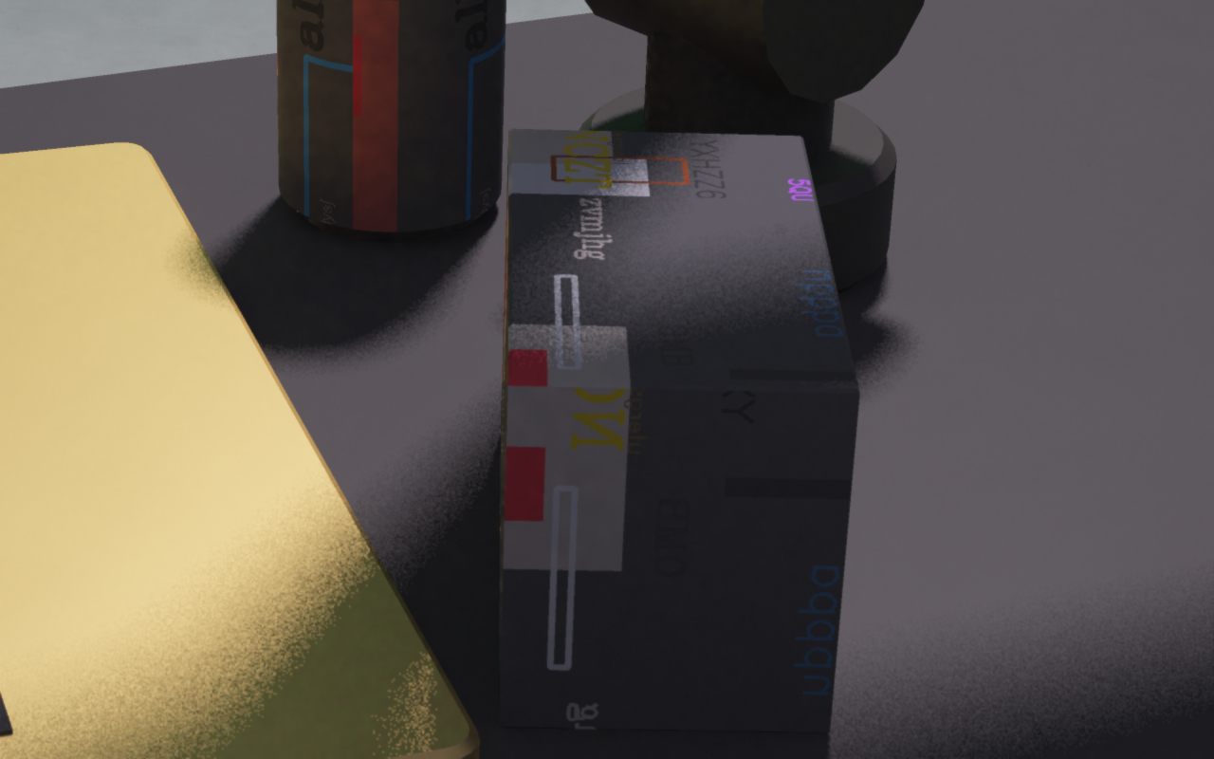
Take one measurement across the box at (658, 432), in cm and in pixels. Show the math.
True size ≈ 7.1 cm
Endpoints: (500, 428), (856, 437)
Size in pixels = √((856 - 500)² + (437 - 428)²) = 356 px
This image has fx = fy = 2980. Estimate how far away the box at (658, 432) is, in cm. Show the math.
Distance from the camera = focal length · true size / size in pixels = 2980 · 7.1 / 356 = 59.4 cm
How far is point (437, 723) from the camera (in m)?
0.61
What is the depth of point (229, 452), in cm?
70.7
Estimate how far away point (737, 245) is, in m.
0.65
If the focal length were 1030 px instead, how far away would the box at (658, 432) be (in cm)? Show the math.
Distance from the camera = focal length · true size / size in pixels = 1030 · 7.1 / 356 = 20.5 cm
